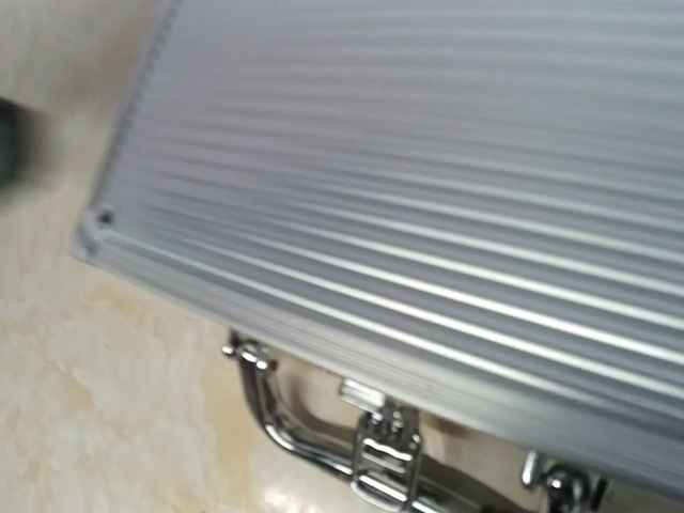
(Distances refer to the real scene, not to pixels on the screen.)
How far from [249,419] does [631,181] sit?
0.494ft

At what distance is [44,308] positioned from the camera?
0.28m

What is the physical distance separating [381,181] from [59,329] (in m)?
0.23

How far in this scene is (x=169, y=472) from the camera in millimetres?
203

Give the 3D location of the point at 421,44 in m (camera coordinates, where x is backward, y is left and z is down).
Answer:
(-0.107, -0.017, -0.044)

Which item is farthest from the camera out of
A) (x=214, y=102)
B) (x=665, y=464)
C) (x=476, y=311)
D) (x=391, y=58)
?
(x=214, y=102)

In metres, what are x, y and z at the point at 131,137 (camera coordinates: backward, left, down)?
(-0.157, 0.062, -0.036)

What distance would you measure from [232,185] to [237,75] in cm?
3.2

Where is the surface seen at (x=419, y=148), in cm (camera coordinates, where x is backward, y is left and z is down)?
(-10.0, -1.5, -2.0)

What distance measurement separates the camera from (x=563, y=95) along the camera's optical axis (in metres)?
0.09

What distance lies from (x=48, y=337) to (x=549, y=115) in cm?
27.4

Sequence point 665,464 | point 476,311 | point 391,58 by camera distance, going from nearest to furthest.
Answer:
point 665,464 < point 476,311 < point 391,58

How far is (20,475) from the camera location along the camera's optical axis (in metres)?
0.26

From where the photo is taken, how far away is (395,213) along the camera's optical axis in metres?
0.10

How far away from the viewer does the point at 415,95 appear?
0.10 metres

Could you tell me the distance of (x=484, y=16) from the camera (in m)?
0.10

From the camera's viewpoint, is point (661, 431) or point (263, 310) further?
point (263, 310)

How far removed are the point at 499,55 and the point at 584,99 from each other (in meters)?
0.02

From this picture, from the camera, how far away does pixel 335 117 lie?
0.375 feet

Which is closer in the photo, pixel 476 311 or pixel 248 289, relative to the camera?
pixel 476 311

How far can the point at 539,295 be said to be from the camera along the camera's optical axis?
0.08m

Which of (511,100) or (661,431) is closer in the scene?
(661,431)

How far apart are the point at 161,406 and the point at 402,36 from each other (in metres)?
0.17
